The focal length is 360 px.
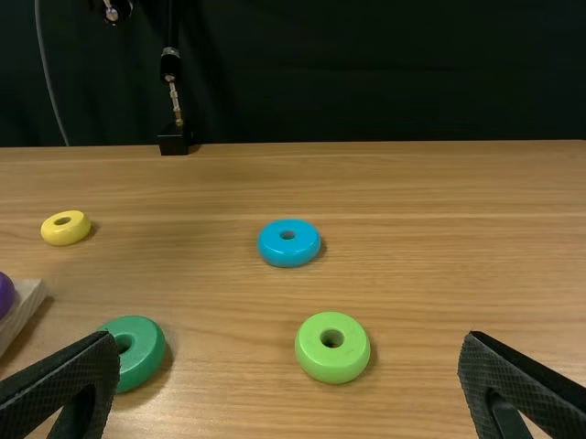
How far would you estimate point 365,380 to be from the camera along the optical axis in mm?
246

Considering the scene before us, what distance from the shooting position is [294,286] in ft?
1.067

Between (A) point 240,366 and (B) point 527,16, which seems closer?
(A) point 240,366

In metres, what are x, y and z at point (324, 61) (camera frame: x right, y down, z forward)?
(0.067, -0.285, 0.632)

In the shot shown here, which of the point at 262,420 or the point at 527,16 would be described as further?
the point at 527,16

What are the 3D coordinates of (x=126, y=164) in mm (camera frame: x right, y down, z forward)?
(-256, -91, 565)

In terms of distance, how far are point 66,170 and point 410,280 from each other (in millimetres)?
530

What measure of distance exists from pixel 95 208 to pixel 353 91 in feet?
1.557

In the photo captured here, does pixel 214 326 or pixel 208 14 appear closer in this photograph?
pixel 214 326

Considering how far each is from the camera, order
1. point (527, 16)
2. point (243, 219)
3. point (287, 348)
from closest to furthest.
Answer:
point (287, 348) < point (243, 219) < point (527, 16)

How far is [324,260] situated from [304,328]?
0.346 ft

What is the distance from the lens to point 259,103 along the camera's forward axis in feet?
2.227

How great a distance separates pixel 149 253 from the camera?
1.221 feet

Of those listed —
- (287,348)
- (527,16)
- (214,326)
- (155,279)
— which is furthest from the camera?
(527,16)

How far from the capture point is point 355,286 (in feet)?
1.058

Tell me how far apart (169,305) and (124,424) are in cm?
10.3

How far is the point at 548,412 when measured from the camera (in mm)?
63

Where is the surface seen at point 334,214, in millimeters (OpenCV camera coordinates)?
(56, -8, 423)

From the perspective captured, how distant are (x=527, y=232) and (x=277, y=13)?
508mm

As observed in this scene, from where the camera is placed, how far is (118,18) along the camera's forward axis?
47.2 cm

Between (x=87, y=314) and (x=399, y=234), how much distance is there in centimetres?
31.2

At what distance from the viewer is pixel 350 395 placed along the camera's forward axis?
23.7 centimetres

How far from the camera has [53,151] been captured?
622 millimetres
